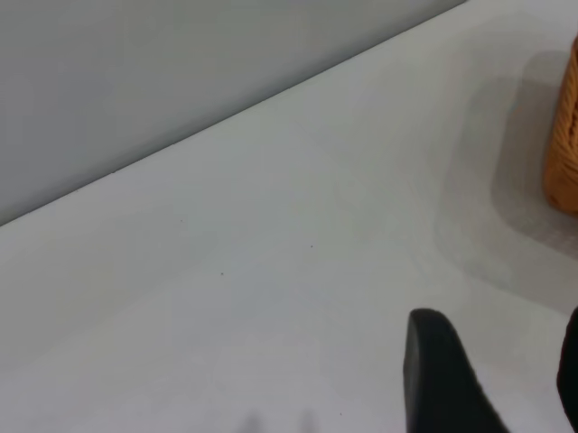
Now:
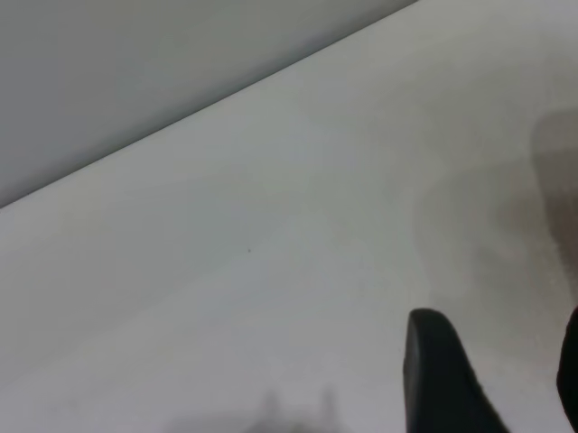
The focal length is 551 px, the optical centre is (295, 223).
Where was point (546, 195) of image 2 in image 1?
[498, 222]
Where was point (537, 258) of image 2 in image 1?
[489, 281]
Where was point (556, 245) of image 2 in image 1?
[506, 269]
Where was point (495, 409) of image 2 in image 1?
on the gripper
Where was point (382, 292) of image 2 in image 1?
[346, 313]
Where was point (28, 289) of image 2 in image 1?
[9, 311]
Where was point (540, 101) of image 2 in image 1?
[493, 135]
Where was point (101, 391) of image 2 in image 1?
[78, 409]
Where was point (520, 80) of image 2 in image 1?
[475, 116]
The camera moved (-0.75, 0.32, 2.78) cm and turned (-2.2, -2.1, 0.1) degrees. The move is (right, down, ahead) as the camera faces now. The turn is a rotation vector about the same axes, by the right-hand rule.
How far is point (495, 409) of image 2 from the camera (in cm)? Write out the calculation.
Match in image 1: it moves with the camera, so can't triangulate
Estimated depth ≈ 36.1 cm
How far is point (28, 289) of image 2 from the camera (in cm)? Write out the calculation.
Match in image 1: (9, 311)
Lens distortion: small
Corrected for the turn = (9, 311) rotated by (2.2, 2.1, -0.1) degrees = (36, 289)
Shift in x = 36 − 28 = 8 px, too small to triangulate
Estimated depth ≈ 40.8 cm
